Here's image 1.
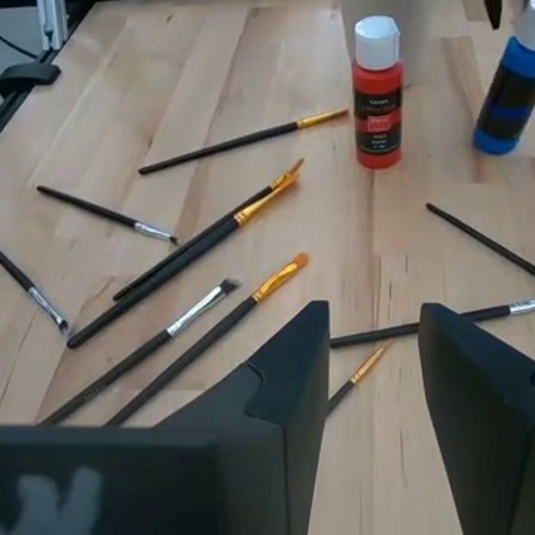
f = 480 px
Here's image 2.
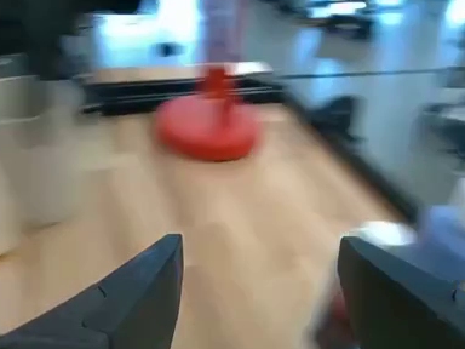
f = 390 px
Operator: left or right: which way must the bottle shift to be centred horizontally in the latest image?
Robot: left
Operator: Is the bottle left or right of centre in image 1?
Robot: right
